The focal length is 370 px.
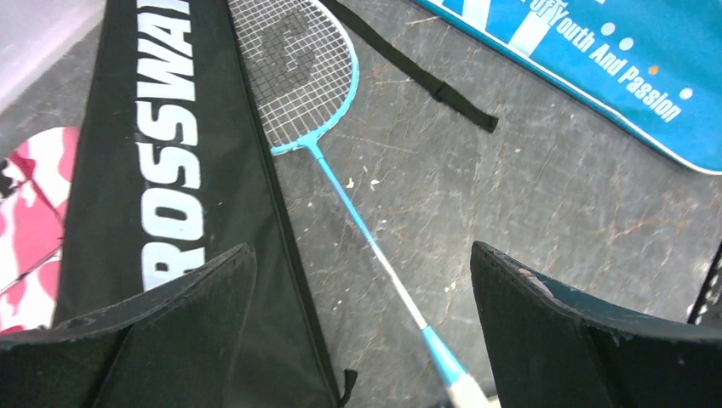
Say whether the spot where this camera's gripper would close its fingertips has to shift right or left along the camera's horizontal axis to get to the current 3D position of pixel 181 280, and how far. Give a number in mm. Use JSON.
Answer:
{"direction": "left", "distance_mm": 50}

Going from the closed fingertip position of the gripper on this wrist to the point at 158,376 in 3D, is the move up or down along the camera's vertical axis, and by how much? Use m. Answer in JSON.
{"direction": "down", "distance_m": 0.018}

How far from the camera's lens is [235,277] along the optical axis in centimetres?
12.4

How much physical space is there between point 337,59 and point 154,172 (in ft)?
0.712

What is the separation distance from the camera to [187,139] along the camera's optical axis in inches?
13.09

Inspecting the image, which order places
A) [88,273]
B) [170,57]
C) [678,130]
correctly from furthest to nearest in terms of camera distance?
[678,130], [170,57], [88,273]

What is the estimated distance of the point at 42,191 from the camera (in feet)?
1.043

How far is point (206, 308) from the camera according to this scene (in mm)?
101

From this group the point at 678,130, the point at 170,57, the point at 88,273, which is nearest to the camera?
the point at 88,273

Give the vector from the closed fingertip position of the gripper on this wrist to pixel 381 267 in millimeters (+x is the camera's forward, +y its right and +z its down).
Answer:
(211, 16, 42)

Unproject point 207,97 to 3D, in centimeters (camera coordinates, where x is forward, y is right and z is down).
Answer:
(35.3, -15.4, -10.4)

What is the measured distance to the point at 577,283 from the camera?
0.362 meters

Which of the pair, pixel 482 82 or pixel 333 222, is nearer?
pixel 333 222

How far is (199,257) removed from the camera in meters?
0.305

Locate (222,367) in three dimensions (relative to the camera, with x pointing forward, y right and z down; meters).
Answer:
(0.113, -0.044, 0.050)

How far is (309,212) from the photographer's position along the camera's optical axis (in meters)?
0.371

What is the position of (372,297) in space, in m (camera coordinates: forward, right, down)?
(0.352, 0.005, 0.089)

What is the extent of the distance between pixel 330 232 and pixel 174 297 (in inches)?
10.94

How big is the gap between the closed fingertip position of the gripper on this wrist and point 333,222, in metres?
0.223

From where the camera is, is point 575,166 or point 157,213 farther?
point 575,166

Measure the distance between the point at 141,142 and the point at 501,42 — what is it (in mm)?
385

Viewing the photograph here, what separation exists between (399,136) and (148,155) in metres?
0.240

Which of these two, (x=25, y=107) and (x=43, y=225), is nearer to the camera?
(x=43, y=225)

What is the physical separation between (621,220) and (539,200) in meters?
0.088

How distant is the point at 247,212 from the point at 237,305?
21.7 cm

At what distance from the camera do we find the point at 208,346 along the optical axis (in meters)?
0.102

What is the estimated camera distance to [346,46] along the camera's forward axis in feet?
1.325
